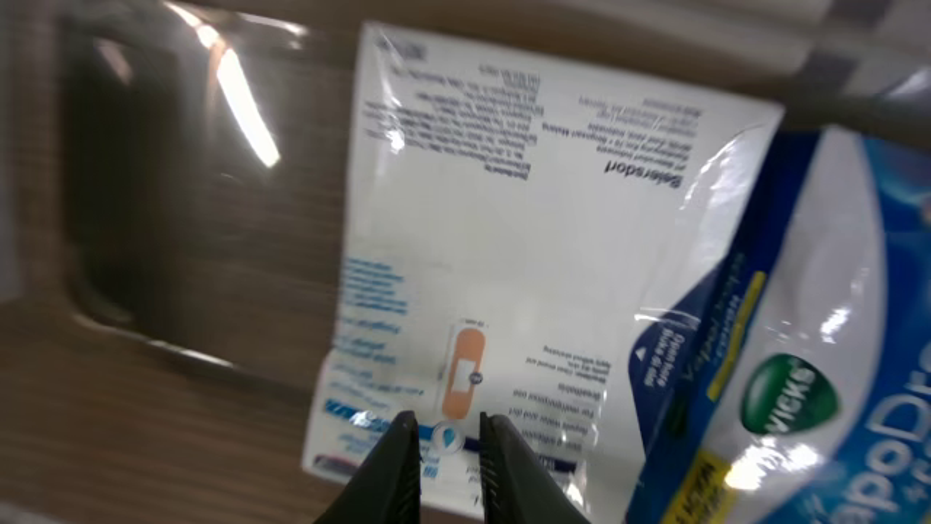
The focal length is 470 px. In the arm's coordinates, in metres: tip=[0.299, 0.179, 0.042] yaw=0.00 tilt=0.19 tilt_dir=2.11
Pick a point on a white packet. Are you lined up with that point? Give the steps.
White packet: at (554, 173)
Going straight down, the gripper lands at: (468, 388)
Gap right in the image ~ 0.017 m
Gap up in the image ~ 0.050 m
Image right, in the arm's axes = (cos(yaw), sin(yaw)) = (cos(0.00), sin(0.00)) = (1.000, 0.000)
Image up, in the arm's axes = (-sin(yaw), cos(yaw)) = (0.000, 1.000)
Move = gap right * image right + gap up * image up = 0.017 * (1.000, 0.000) + 0.050 * (0.000, 1.000) = (0.017, 0.050) m
Goal = tip + move = (0.299, 0.179) + (0.017, 0.050) = (0.316, 0.229) m
Length of the move = sqrt(0.017**2 + 0.050**2) = 0.053 m
Lined up (within 0.02 m)? 0.053 >= 0.02, so no
